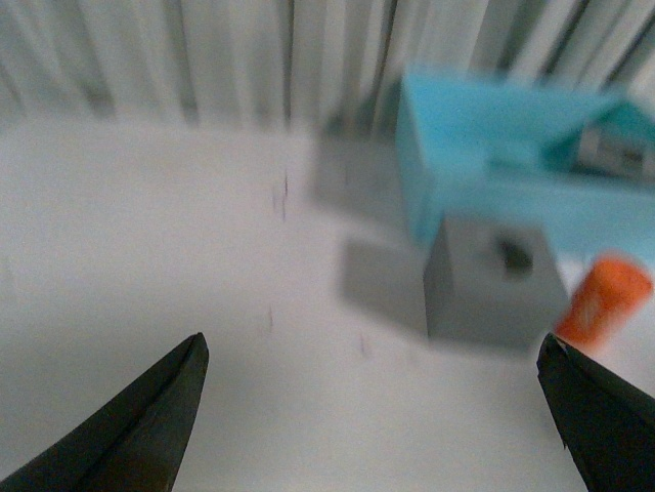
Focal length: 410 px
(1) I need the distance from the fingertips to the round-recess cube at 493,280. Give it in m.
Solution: Close to 0.267m.
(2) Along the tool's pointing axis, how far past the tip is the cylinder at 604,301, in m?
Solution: I'd say 0.184m.
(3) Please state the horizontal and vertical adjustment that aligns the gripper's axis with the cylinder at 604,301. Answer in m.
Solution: Shift 0.214m to the right and 0.127m down.
